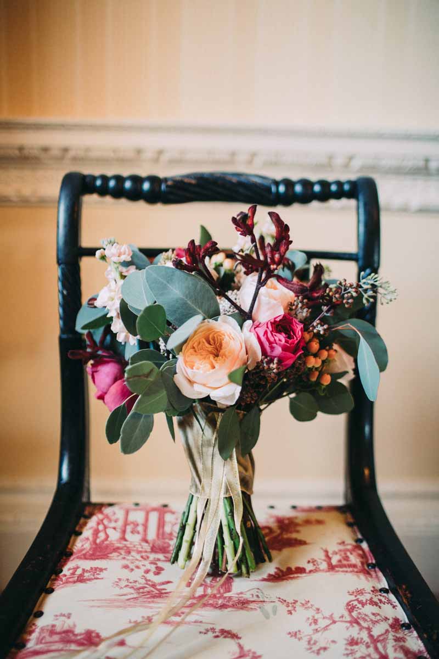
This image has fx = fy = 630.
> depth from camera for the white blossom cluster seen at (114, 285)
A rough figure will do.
68 centimeters.
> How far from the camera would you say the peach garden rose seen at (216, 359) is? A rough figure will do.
61 centimeters.
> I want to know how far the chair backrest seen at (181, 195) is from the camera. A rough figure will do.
86 centimeters.
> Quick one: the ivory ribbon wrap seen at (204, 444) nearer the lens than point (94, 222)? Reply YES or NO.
YES.
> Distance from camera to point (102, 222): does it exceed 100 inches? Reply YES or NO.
NO.
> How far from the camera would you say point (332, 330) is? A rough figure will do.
72 centimeters.
